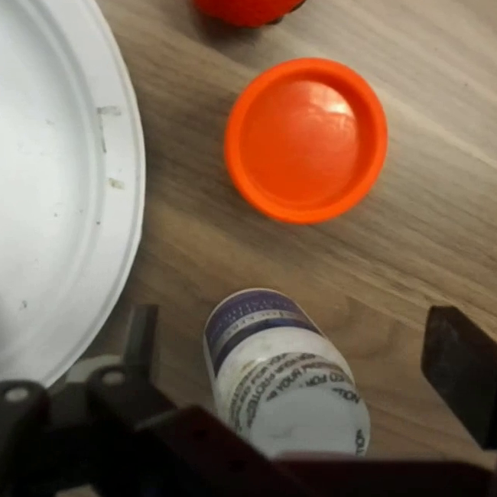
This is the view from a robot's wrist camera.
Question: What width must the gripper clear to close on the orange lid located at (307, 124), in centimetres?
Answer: 5.1 cm

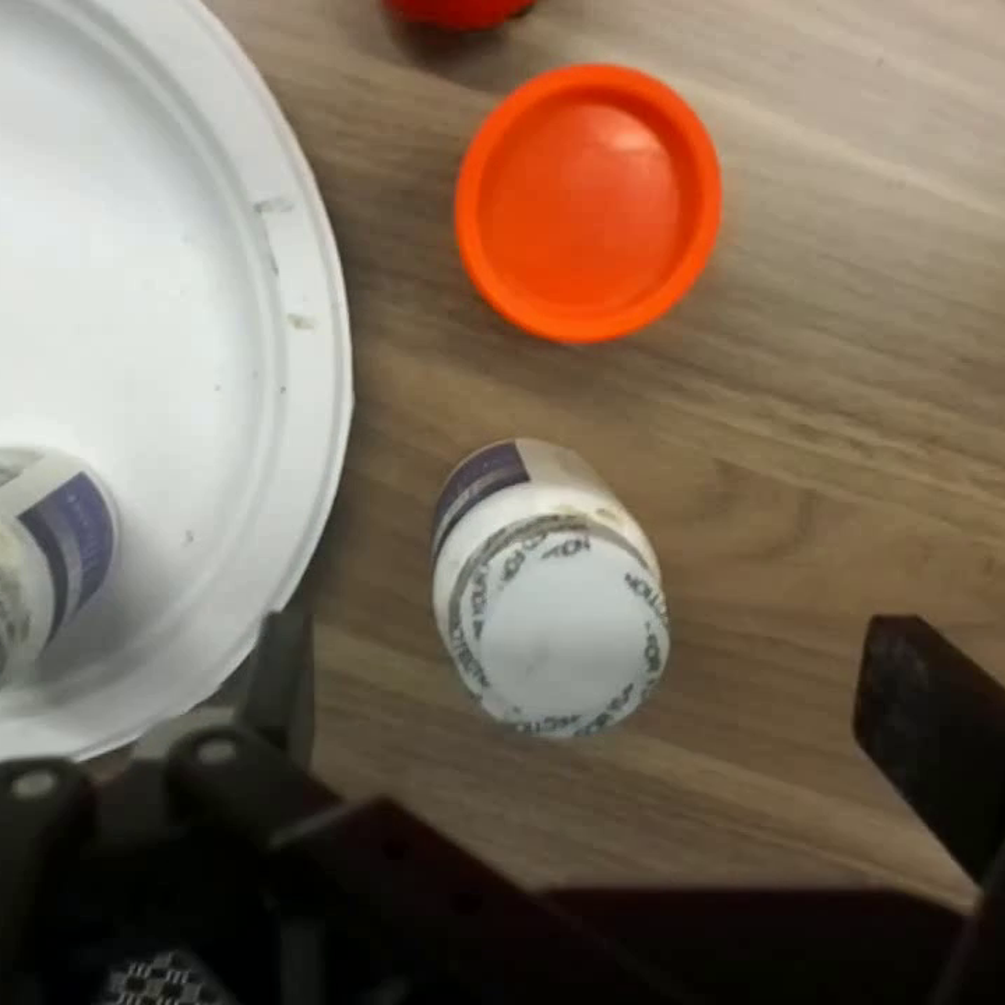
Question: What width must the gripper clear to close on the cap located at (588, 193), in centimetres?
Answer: 5.0 cm

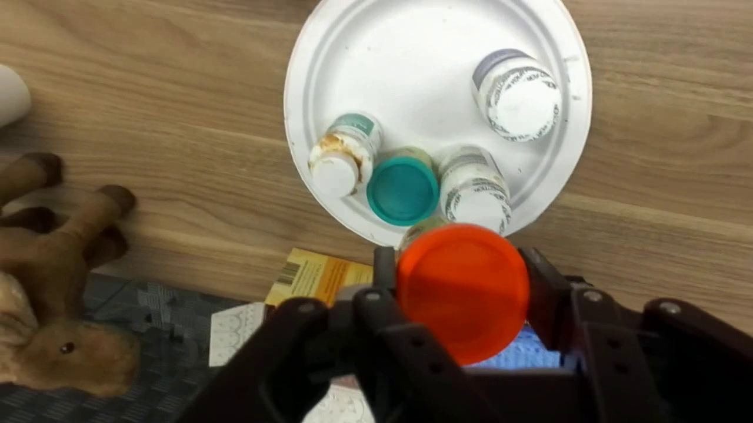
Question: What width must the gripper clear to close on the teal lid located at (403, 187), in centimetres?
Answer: 5.1 cm

